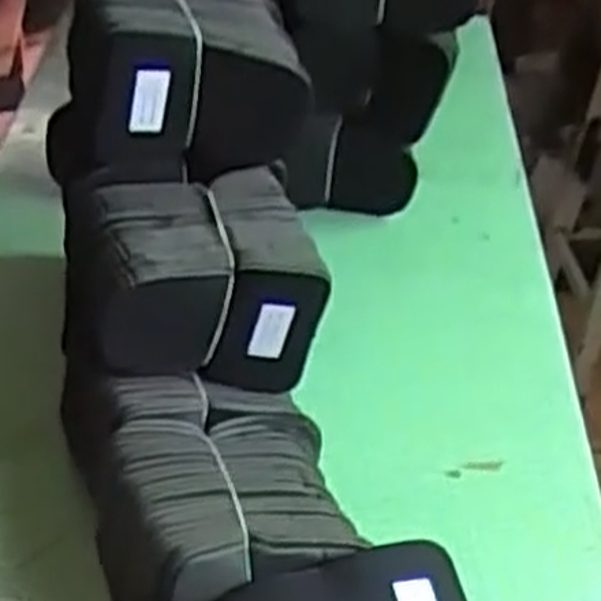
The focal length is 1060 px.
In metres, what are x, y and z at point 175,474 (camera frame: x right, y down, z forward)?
(-0.072, 0.101, 0.602)

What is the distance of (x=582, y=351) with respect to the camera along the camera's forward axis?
1.788m

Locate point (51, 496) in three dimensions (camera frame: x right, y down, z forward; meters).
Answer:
(-0.168, 0.131, 0.694)

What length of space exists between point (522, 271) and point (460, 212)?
0.098 metres

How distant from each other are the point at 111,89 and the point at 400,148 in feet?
1.191

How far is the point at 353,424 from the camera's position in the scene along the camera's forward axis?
0.770 m

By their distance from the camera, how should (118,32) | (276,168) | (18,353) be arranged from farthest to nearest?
(18,353) > (276,168) > (118,32)

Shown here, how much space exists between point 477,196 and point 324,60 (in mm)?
223

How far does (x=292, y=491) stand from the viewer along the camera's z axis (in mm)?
624

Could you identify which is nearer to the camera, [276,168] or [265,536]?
[265,536]

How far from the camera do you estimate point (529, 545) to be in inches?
27.87

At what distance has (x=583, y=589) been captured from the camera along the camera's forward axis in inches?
26.64

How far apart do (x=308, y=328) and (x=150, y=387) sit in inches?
4.13

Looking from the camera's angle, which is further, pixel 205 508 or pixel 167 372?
pixel 167 372

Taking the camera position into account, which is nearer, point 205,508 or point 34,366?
point 205,508

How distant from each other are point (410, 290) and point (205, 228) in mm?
290

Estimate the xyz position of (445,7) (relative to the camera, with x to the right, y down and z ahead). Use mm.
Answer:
(115, -230, 879)

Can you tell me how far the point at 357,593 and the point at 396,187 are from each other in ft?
1.661

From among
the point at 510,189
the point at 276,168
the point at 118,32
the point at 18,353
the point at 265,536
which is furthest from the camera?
the point at 510,189

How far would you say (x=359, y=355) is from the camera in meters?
0.818

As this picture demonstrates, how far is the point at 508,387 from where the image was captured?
2.742 feet

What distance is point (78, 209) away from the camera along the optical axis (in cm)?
69.5

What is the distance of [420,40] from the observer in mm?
880
